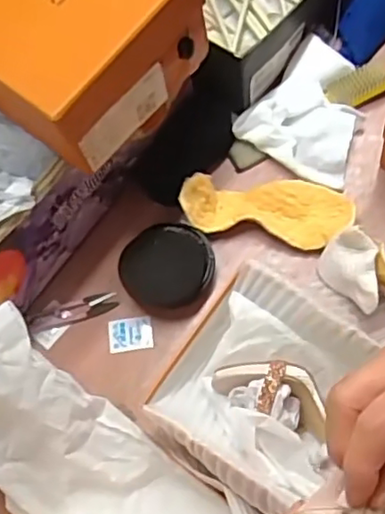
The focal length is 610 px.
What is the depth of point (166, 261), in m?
0.65
